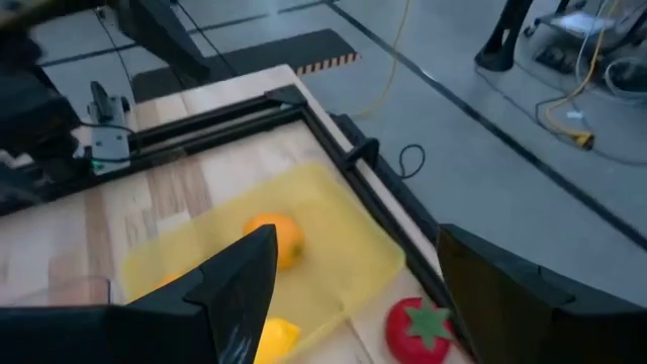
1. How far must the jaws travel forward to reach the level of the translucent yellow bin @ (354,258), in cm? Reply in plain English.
26.2 cm forward.
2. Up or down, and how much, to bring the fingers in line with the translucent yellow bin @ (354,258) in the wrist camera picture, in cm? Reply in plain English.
Move 17.9 cm down.
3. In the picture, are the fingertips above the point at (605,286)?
Yes.
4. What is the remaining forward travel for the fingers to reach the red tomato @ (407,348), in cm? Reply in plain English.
13.4 cm along the approach axis.
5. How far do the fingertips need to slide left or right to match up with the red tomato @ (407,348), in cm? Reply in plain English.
About 6.3 cm right, I think.
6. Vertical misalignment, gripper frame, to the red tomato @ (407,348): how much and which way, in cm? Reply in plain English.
A correction of 19.3 cm down.
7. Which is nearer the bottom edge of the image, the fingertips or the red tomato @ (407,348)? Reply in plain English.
The red tomato @ (407,348) is closer to the bottom edge than the fingertips.
